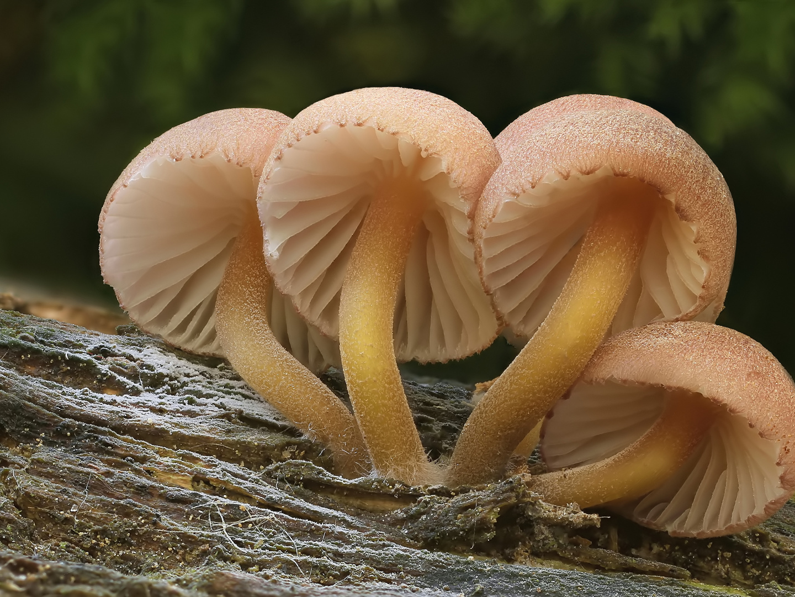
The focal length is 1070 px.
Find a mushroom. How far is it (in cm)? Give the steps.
Location: (381, 245)
Edge pixels: (366, 91), (403, 481)
Span in pixels = √((403 - 366)² + (481 - 91)²) = 392 px
True span ≈ 3.2 cm
Distance = focal length × true span / span in pixels = 1070 × 3.2 / 392 = 8.7 cm
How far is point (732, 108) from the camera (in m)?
0.105
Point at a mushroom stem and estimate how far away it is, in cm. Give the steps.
Location: (377, 333)
Edge pixels: (380, 187), (386, 475)
Span in pixels = √((386 - 380)² + (475 - 187)²) = 288 px
True span ≈ 2.4 cm
Distance = focal length × true span / span in pixels = 1070 × 2.4 / 288 = 8.9 cm
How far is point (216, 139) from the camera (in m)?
0.086
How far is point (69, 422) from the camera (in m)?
0.081
